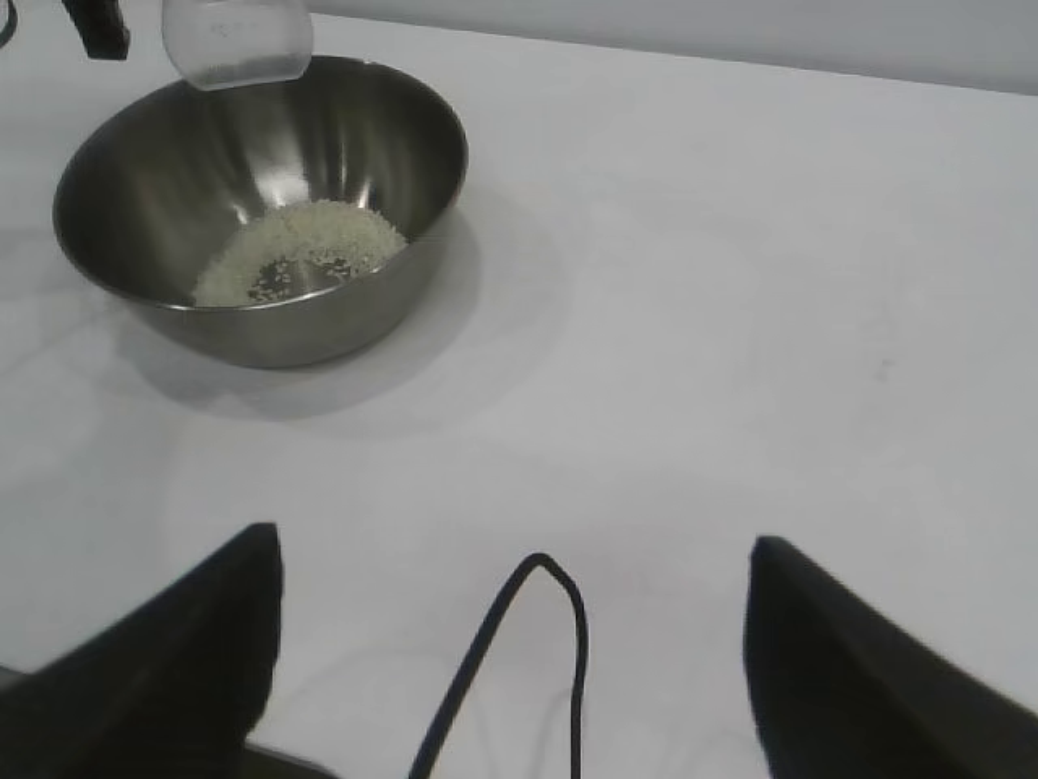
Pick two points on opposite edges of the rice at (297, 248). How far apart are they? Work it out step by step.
Actual size ≈ 11.9 cm
Opposite edges: (197, 280), (386, 220)
Size in the image = √((386 - 197)² + (280 - 220)²) = 198 px
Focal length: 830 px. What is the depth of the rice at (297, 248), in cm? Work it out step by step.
Distance from the camera = focal length · actual size / size in the image = 830 · 11.9 / 198 = 49.9 cm
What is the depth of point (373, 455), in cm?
42.7
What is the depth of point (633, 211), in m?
0.556
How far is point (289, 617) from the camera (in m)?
0.369
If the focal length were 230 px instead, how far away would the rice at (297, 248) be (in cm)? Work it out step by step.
Distance from the camera = focal length · actual size / size in the image = 230 · 11.9 / 198 = 13.8 cm
